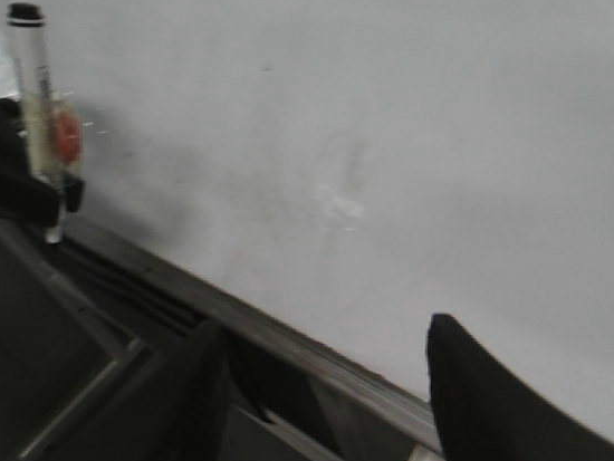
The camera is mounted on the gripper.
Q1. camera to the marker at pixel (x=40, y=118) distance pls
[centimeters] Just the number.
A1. 27.1

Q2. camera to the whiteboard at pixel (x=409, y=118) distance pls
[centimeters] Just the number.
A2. 28.0

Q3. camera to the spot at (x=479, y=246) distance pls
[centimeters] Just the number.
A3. 26.5

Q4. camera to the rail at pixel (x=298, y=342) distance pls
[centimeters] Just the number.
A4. 32.4

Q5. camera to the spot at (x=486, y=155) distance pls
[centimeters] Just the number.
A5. 25.8

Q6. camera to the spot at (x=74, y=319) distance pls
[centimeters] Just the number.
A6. 126.3

